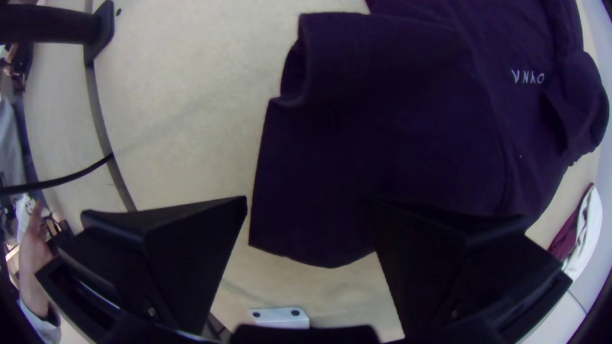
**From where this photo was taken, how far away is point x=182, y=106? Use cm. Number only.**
12.1

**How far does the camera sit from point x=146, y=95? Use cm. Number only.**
11.9

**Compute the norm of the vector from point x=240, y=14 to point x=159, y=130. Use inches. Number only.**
3.6

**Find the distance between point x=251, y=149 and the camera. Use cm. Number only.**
12.5

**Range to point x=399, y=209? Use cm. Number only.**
7.6

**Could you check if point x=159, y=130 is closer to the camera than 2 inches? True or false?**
false

